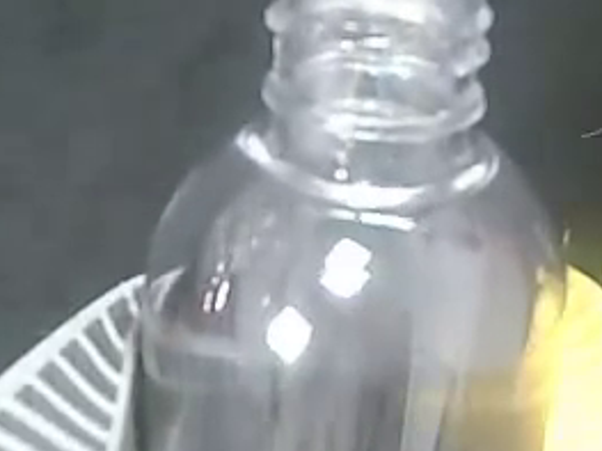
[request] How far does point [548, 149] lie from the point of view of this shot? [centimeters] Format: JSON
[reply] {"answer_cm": 21.9}
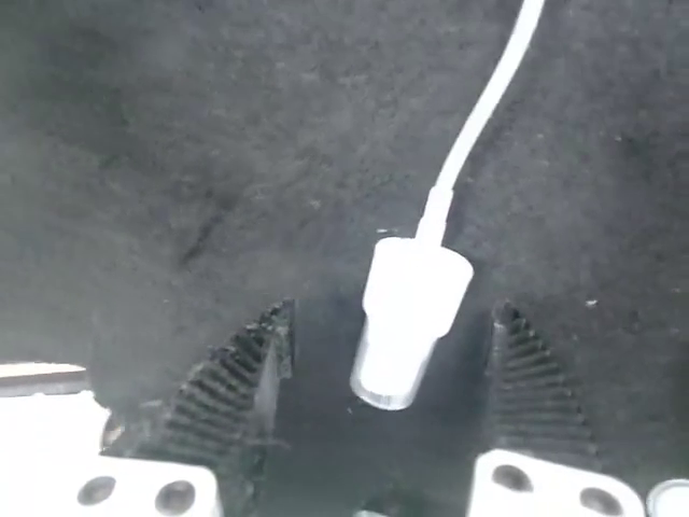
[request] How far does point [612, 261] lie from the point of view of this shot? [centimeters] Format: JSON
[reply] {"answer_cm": 13.0}
